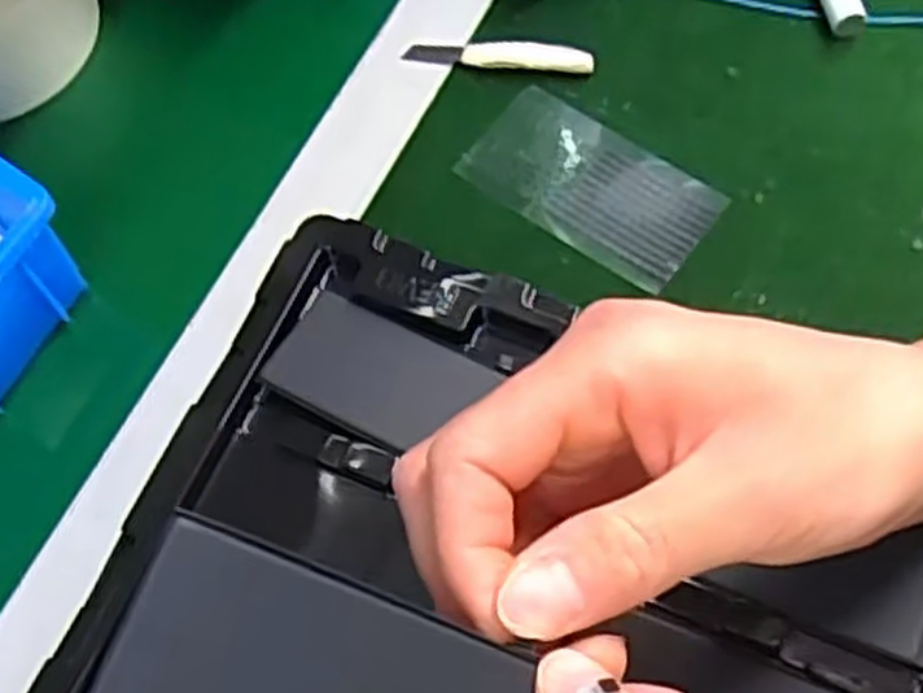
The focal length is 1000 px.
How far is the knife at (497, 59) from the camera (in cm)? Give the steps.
Edge pixels: (403, 52), (595, 62)
True size parallel to the image plane ≈ 9.0 cm
Size in pixels = √((595 - 403)² + (62 - 52)²) = 192 px
Depth = focal length · true size / size in pixels = 1000 · 9.0 / 192 = 46.9 cm
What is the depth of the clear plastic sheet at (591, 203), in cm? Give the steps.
Edge pixels: (488, 126), (695, 251)
True size parallel to the image plane ≈ 10.7 cm
Size in pixels = √((695 - 488)² + (251 - 126)²) = 242 px
Depth = focal length · true size / size in pixels = 1000 · 10.7 / 242 = 44.2 cm
